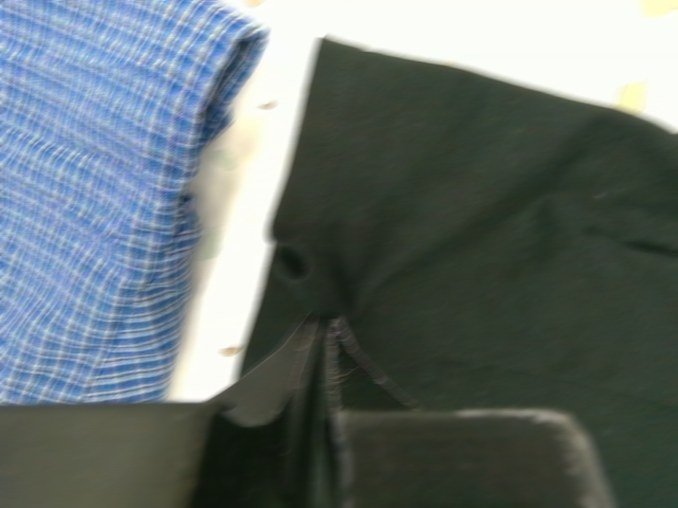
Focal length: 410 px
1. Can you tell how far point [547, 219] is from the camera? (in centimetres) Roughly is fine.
~18 cm
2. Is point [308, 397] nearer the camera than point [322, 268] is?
Yep
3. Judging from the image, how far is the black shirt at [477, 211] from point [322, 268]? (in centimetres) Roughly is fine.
~7 cm
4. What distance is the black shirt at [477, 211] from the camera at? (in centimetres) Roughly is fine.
~18 cm
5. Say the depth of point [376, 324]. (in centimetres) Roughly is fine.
~19 cm
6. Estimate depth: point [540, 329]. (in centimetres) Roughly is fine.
~19 cm
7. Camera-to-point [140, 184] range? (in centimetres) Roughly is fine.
~15 cm
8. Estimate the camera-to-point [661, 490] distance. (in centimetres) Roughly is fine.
~18 cm
